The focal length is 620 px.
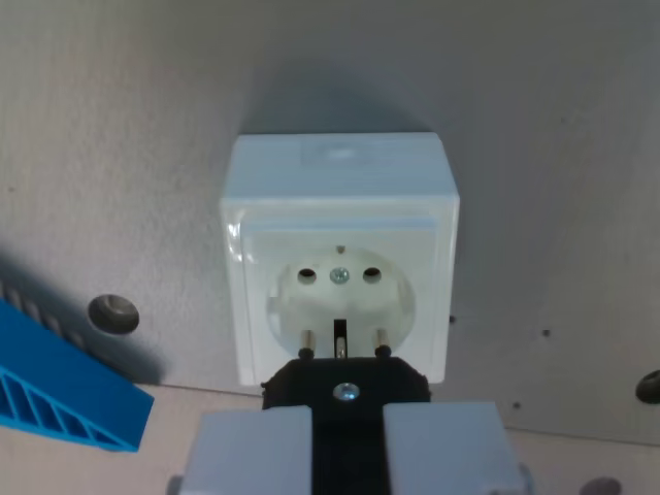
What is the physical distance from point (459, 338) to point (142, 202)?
0.403ft

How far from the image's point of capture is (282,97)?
0.627ft

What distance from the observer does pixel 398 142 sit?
0.188 meters

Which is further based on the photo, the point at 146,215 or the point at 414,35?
the point at 146,215

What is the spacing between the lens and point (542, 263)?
21.9 cm

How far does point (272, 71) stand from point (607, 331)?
15.2 cm

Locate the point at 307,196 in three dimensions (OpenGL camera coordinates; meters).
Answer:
(-0.006, 0.014, -0.160)

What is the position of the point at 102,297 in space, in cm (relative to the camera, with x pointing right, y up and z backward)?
(-8.2, -1.6, -22.9)

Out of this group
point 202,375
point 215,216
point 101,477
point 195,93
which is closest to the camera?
point 195,93

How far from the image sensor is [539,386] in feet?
0.810

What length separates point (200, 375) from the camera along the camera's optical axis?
0.246 meters

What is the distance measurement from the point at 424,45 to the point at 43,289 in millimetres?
154

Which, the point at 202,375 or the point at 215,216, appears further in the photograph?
the point at 202,375

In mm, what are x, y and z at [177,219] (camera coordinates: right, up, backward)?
(-51, 11, -212)

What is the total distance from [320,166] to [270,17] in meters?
0.045

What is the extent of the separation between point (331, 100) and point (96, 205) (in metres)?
0.086

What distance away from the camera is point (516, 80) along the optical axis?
188 millimetres

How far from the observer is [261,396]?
250mm

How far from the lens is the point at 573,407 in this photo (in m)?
0.253

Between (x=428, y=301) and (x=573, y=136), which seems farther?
(x=573, y=136)

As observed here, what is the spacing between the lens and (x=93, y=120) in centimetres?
19.6

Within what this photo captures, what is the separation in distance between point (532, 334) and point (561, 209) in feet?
0.168

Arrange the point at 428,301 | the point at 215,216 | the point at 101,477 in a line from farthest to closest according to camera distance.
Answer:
the point at 101,477 → the point at 215,216 → the point at 428,301
